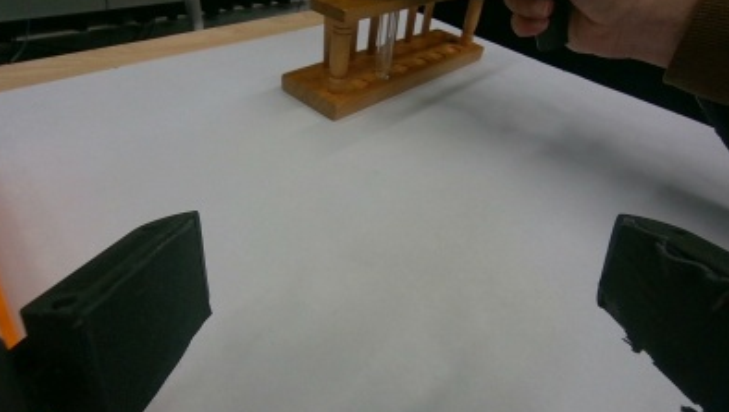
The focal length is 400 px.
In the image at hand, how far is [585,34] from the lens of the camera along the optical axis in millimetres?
297

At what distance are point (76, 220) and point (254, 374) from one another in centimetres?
13.9

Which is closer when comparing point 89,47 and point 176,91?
point 176,91

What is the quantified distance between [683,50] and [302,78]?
278mm

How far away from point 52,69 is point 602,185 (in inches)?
19.58

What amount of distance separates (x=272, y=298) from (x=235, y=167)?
0.110 meters

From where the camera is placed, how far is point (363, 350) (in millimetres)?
183

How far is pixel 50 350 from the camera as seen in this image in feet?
0.185

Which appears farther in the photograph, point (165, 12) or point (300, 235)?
point (165, 12)

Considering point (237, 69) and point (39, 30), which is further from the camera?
point (39, 30)

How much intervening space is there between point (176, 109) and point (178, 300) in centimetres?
27.8

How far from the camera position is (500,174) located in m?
0.302

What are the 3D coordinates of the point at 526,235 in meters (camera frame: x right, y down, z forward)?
(0.103, 0.019, 0.255)

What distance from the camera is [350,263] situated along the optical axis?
221 millimetres

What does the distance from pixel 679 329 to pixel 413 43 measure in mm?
425

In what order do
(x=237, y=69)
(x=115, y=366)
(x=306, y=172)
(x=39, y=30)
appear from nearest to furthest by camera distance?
(x=115, y=366) → (x=306, y=172) → (x=237, y=69) → (x=39, y=30)

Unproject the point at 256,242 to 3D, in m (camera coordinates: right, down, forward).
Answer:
(-0.061, 0.021, 0.225)

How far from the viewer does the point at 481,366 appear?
184mm

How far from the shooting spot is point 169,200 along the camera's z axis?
9.49 inches

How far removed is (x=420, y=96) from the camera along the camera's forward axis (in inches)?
15.01

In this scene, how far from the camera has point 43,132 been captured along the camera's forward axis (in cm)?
27.6

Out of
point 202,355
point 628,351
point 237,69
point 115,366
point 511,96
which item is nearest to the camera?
point 115,366

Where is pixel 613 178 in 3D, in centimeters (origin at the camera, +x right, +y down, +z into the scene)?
(19.8, -2.2, 31.8)
